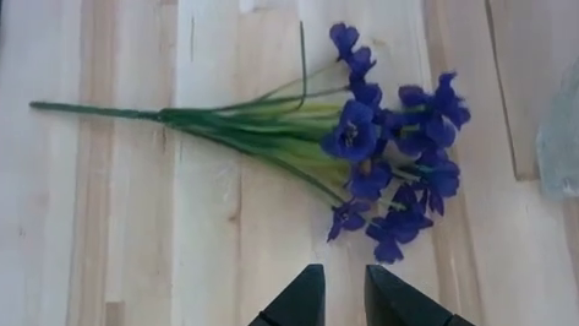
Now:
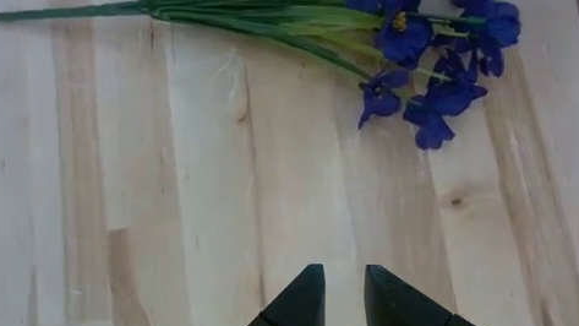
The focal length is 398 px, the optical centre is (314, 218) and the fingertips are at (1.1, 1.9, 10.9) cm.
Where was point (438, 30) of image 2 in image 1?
[397, 173]
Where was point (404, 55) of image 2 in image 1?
[367, 194]
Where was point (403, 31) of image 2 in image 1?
[367, 174]
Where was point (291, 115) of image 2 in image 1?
[275, 221]
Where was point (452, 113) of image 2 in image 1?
[403, 239]
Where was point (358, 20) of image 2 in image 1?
[331, 158]
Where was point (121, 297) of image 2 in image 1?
out of view
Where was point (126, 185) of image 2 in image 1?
[127, 264]
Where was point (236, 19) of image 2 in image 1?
[236, 140]
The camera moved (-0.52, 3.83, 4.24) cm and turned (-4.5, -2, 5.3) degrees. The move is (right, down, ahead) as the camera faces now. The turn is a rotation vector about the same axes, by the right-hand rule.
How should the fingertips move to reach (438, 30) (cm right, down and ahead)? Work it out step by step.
In image 1: (397, 173)
Lens distortion: small
Without the rotation = (397, 173) rotated by (4.5, 2, -5.3) degrees = (407, 132)
Shift in y = 132 − 30 = 102 px
Pixels from centre = 132 − 218 = -86 px
Depth = (focal length × move down − pixels from centre × move ahead) ÷ shift = (398 × 3.83 − (-86) × 4.24) ÷ 102 = (1524.34 − (-364.64)) ÷ 102 = 1888.98 ÷ 102 = 18.5 cm
Right of the camera = (x − centre x) × depth ÷ focal length = (438 − 314) × 18.5 ÷ 398 = 5.8 cm
Down from the camera = (y − centre y) × depth ÷ focal length = (30 − 218) × 18.5 ÷ 398 = -8.7 cm
From the fingertips = (right, down, depth) − fingertips = (5.8, -8.7, 18.5) − (1.1, 1.9, 10.9) = (4.7, -10.6, 7.6) cm
Would closing now pinch that exact spot? no
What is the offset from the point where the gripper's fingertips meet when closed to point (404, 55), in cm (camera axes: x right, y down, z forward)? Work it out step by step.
In image 1: (367, 194)
Lens distortion: small
Without the rotation = (367, 194) rotated by (4.5, 2, -5.3) degrees = (378, 157)
Shift in y = 157 − 55 = 102 px
Pixels from centre = 157 − 218 = -61 px
Depth = (focal length × move down − pixels from centre × move ahead) ÷ shift = (398 × 3.83 − (-61) × 4.24) ÷ 102 = (1524.34 − (-258.64)) ÷ 102 = 1782.98 ÷ 102 = 17.5 cm
Right of the camera = (x − centre x) × depth ÷ focal length = (404 − 314) × 17.5 ÷ 398 = 4.0 cm
Down from the camera = (y − centre y) × depth ÷ focal length = (55 − 218) × 17.5 ÷ 398 = -7.2 cm
From the fingertips = (right, down, depth) − fingertips = (4.0, -7.2, 17.5) − (1.1, 1.9, 10.9) = (2.9, -9.1, 6.6) cm
Would closing now pinch that exact spot? no
